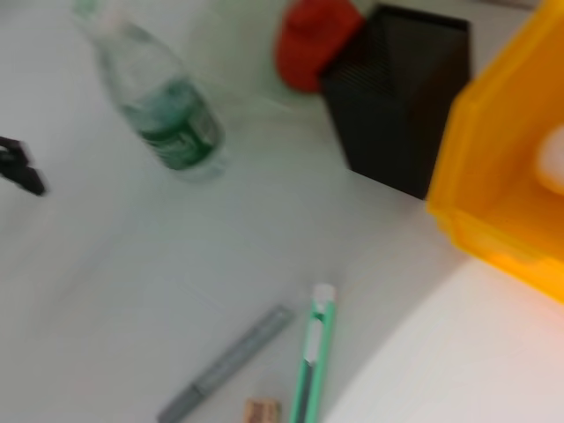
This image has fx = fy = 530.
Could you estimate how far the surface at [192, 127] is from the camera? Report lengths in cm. 41.8cm
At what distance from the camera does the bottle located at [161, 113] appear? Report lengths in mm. 399mm
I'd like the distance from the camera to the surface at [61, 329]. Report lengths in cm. 44.3cm
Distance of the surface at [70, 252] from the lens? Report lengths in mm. 489mm
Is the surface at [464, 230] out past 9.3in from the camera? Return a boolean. True
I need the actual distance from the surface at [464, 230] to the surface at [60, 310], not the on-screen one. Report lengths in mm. 333mm
